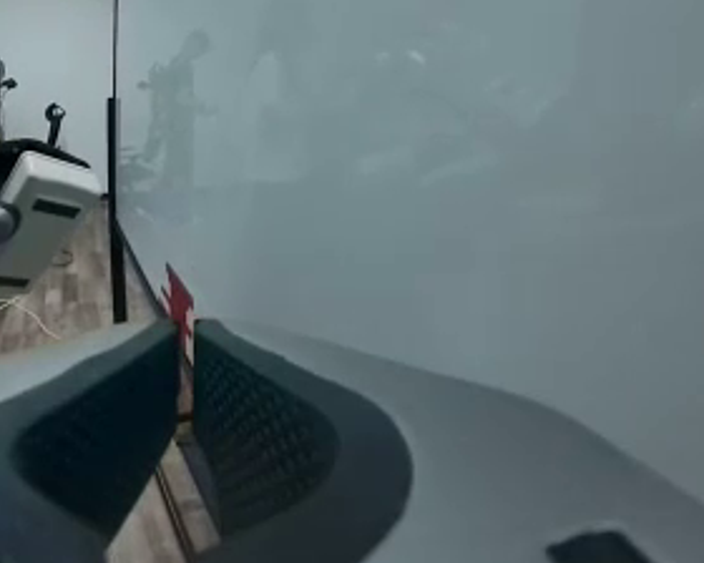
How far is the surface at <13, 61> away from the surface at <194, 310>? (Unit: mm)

3857mm

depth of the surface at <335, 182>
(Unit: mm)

195mm

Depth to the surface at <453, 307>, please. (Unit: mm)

162mm

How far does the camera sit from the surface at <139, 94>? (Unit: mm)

494mm

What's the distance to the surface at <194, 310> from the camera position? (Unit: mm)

400mm

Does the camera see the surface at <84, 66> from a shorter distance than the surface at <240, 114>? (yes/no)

No

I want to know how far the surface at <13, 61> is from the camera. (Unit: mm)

2126mm

